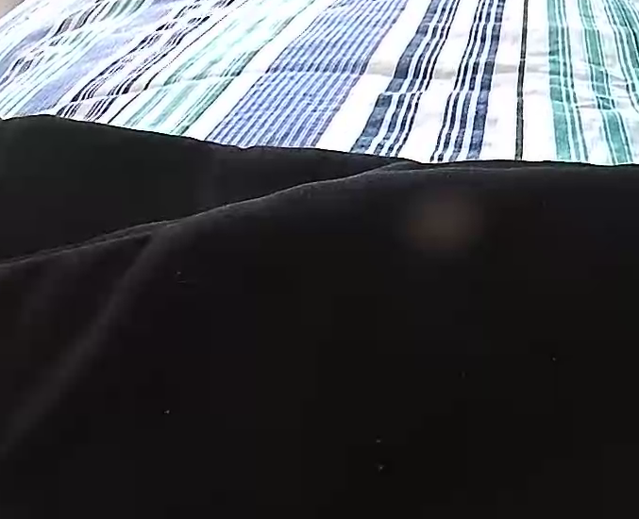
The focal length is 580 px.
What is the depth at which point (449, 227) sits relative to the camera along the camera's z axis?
0.11 meters

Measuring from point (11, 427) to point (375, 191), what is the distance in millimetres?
105

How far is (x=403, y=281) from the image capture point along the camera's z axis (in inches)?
4.45

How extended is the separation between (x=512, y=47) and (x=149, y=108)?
188 millimetres

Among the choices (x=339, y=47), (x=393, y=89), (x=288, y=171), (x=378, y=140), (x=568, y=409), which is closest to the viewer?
(x=568, y=409)

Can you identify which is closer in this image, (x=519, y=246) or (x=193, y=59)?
(x=519, y=246)

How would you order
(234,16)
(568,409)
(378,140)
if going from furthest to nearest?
(234,16) → (378,140) → (568,409)

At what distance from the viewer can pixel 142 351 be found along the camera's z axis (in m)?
0.13

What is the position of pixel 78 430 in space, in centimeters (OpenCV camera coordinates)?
(-5.8, 3.5, 12.4)

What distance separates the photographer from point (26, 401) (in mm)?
131

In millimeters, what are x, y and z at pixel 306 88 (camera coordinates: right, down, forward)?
(-10, -81, 267)

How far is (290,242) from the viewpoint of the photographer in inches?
4.87

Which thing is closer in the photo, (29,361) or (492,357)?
(492,357)

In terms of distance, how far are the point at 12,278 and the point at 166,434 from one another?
0.07 metres

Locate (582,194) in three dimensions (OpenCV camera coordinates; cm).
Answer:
(5.2, -1.5, 10.9)

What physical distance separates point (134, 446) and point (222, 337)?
0.03 metres

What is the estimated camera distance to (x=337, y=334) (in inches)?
4.48

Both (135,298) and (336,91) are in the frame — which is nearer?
(135,298)

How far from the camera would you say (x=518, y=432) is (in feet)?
0.32

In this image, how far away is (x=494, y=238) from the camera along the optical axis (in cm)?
11.1

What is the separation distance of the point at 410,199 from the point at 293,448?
0.06m

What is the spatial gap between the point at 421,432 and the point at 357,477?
0.01 m

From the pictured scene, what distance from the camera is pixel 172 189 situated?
176 millimetres
